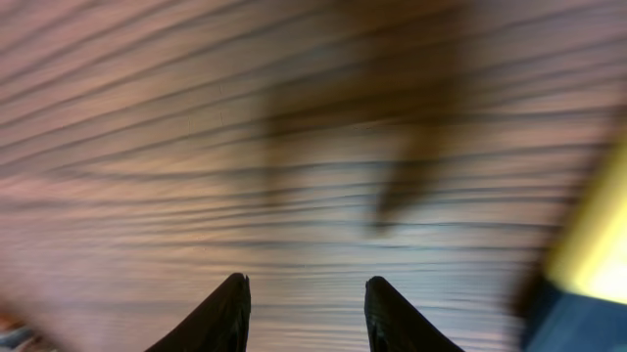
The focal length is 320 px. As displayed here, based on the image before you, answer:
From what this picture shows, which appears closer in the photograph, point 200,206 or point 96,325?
point 200,206

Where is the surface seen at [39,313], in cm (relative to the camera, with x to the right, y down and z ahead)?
(-15.4, 7.9, 17.9)

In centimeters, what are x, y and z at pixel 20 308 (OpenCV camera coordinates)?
(-16.6, 7.7, 18.0)

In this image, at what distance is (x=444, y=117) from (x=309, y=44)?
0.04 metres

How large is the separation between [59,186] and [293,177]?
10.0 cm

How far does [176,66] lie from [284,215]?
0.06 metres

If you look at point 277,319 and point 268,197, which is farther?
point 277,319

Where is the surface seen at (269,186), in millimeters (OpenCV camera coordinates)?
(-14, 4, 107)

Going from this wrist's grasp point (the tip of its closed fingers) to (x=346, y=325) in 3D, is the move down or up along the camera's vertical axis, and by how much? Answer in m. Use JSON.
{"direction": "down", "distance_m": 0.028}

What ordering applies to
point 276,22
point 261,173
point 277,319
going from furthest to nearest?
point 277,319
point 261,173
point 276,22

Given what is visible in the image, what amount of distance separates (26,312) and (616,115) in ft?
0.91

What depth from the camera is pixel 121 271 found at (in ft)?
0.48

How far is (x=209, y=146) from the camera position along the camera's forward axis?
4.12 inches

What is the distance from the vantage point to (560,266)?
0.326 ft

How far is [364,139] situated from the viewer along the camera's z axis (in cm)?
9.3

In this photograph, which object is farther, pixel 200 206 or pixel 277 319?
pixel 277 319

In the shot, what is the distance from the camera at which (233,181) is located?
0.358ft

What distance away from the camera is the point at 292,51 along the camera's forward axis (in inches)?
3.37

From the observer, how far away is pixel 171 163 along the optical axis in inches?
4.38

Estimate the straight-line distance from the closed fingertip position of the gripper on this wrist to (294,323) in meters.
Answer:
0.05

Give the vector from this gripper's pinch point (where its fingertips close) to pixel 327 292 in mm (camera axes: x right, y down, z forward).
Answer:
(7, 12, 31)

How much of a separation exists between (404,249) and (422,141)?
0.131 ft

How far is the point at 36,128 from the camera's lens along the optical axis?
0.12 meters

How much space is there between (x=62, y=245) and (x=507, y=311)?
190 millimetres

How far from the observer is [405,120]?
0.09m

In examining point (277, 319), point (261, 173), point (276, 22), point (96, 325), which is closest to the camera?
point (276, 22)

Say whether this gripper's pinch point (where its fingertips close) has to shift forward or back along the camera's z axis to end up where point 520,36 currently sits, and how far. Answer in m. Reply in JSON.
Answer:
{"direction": "back", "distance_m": 0.021}
